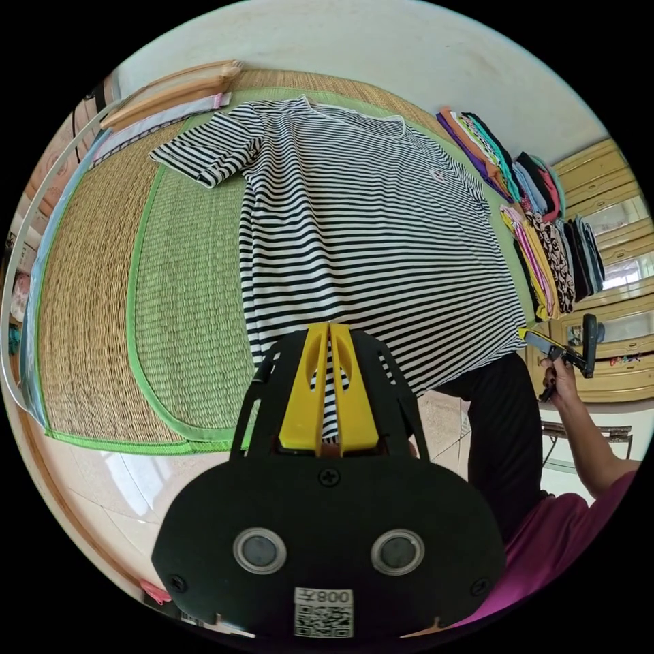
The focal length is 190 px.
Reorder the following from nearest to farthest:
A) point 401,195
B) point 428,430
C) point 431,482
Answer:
1. point 431,482
2. point 401,195
3. point 428,430

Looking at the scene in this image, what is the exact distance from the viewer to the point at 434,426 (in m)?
1.15

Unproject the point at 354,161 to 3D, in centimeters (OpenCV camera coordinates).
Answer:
(5.2, -36.0, 30.7)

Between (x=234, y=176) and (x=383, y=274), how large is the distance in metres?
0.30

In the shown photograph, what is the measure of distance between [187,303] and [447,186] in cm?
68.9

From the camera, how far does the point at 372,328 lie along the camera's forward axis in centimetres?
26.1

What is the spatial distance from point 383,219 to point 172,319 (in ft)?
1.19

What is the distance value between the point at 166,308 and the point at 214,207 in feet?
0.53

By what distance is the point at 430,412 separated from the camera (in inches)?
45.00

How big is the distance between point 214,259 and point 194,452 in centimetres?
24.6

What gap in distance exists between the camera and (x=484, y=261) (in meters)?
0.40

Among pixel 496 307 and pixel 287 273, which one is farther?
pixel 496 307

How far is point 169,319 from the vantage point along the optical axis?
7.28 inches

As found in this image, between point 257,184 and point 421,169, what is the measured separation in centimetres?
45.3

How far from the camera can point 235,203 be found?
8.98 inches

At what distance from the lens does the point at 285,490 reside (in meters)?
0.04

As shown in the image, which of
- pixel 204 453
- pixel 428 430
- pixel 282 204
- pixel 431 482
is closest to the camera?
pixel 431 482

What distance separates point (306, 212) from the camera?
243mm

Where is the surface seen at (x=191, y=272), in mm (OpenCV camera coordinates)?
(-178, -77, 201)

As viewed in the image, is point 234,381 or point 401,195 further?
point 401,195

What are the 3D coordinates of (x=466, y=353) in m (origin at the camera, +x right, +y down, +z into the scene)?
(0.273, 0.043, 0.326)

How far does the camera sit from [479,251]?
0.39 metres
